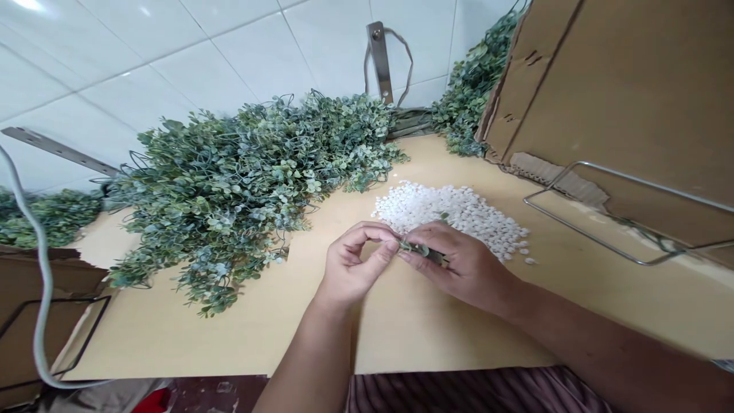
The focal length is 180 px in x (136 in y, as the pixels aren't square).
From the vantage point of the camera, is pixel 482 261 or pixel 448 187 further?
pixel 448 187

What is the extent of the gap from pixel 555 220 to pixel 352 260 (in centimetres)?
28.7

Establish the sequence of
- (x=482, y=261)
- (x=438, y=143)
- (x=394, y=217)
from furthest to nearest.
(x=438, y=143), (x=394, y=217), (x=482, y=261)

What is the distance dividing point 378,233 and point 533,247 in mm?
215

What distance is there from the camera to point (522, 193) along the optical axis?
0.288 meters

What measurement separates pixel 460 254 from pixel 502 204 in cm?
19.8

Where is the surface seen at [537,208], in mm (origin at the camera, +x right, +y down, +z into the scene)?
(260, 3, 265)

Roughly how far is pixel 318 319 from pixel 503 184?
37.1 cm

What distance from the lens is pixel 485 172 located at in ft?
1.116

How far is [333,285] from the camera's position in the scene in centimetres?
17.0

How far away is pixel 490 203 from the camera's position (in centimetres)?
28.6

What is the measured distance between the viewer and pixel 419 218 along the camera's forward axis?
0.287 m

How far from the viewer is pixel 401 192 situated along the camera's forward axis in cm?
34.8

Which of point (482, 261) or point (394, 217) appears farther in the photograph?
point (394, 217)

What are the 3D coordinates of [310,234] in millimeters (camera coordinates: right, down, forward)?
(-94, 67, 337)

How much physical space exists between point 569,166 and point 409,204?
212mm

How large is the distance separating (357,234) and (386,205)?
0.547 feet

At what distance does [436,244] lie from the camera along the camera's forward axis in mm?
161

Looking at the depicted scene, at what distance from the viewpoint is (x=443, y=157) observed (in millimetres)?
396

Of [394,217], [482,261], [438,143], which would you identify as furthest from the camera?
[438,143]

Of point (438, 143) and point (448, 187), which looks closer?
point (448, 187)

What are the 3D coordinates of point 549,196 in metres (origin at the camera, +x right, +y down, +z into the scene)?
(0.288, -0.023, 0.275)

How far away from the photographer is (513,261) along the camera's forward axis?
227 mm
